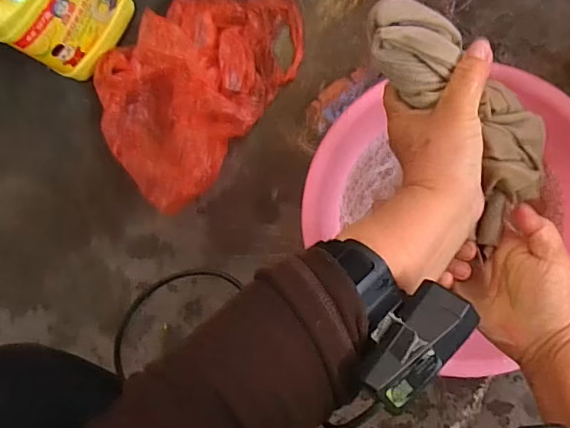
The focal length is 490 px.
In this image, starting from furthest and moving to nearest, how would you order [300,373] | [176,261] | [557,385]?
[176,261], [557,385], [300,373]

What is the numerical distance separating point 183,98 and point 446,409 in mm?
536

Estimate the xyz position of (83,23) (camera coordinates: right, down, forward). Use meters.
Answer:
(-0.257, -0.244, 0.640)

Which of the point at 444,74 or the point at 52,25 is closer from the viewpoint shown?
the point at 444,74

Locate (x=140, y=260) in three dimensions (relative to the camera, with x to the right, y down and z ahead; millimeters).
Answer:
(-204, 66, 707)

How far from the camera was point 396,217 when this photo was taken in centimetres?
29.4

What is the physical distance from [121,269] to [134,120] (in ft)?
0.70

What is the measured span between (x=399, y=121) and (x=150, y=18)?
432 mm

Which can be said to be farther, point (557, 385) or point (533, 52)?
point (533, 52)

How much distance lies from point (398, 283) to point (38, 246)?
0.63 meters

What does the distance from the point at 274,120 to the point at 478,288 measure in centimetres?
39.3

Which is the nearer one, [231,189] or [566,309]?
[566,309]

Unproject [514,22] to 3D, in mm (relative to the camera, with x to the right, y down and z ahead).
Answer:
(315, -263, 652)

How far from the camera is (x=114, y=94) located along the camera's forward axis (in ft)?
2.23

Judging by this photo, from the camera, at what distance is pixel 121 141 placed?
0.67 m

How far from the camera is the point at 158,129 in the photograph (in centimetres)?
70.2

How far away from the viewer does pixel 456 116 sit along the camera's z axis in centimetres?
30.9

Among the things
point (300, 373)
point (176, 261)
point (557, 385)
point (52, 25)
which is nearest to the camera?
point (300, 373)

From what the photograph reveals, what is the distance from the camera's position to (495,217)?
1.250 ft

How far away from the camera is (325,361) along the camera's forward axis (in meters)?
0.26

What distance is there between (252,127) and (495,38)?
35.5 cm

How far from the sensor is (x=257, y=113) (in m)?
0.68

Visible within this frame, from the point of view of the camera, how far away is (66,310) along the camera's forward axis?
0.73 meters
